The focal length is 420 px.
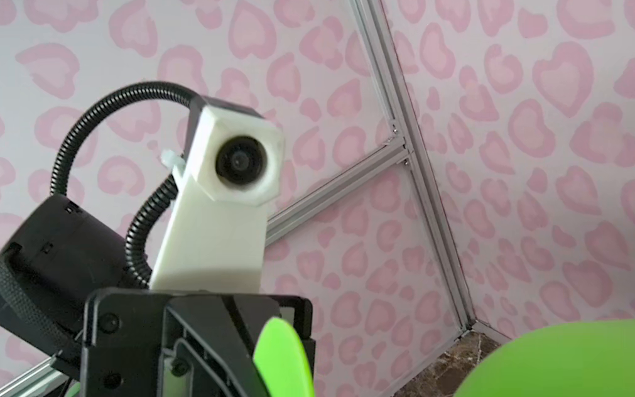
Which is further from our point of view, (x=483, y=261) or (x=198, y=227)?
(x=483, y=261)

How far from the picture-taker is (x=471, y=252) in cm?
78.5

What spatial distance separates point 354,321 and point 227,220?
0.66 metres

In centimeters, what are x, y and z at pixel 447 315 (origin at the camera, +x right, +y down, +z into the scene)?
(28.7, 24.3, 88.5)

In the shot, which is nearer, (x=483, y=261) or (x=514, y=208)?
(x=514, y=208)

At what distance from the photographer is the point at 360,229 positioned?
780 millimetres

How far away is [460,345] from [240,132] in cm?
77.2

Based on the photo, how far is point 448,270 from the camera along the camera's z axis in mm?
842

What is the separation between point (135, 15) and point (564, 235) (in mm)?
643

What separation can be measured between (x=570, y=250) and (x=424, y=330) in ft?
1.25

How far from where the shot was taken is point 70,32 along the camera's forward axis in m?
0.59

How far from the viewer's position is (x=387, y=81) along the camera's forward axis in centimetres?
73.3

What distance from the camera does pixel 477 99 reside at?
610 mm

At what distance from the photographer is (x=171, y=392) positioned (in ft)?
0.52

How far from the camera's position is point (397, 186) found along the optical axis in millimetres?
795

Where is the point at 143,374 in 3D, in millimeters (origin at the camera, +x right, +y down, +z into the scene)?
(-72, 70, 172)

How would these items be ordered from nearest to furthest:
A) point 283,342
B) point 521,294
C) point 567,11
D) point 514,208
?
point 283,342 → point 567,11 → point 514,208 → point 521,294

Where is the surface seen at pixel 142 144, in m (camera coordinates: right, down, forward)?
(-0.246, -0.065, 0.629)

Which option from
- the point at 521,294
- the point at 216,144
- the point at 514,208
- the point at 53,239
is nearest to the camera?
the point at 216,144

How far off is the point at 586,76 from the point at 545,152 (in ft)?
0.35

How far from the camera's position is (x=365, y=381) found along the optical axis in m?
0.83

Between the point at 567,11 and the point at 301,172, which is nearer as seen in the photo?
the point at 567,11

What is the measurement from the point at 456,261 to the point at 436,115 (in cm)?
28.9
